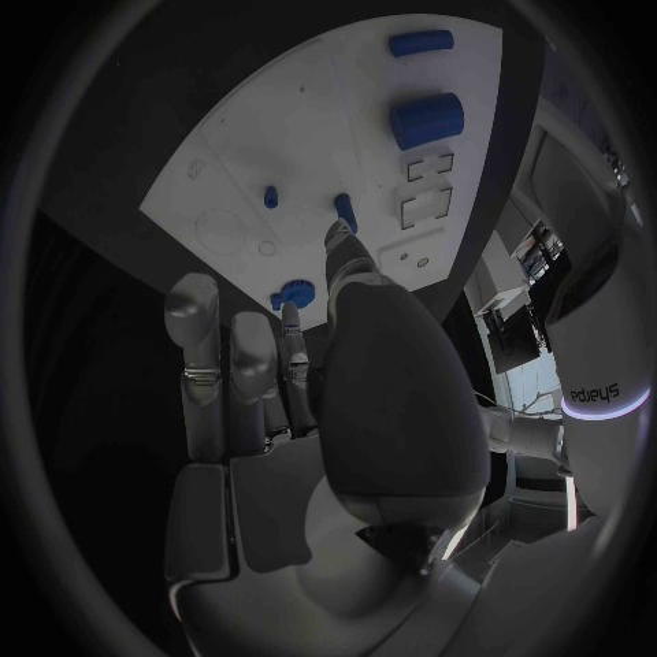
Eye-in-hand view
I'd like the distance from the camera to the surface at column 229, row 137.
10.4cm
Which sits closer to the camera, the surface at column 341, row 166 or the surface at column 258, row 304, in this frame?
the surface at column 341, row 166
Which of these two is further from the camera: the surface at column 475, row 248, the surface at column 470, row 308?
the surface at column 470, row 308
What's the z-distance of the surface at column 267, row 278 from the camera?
27.8cm
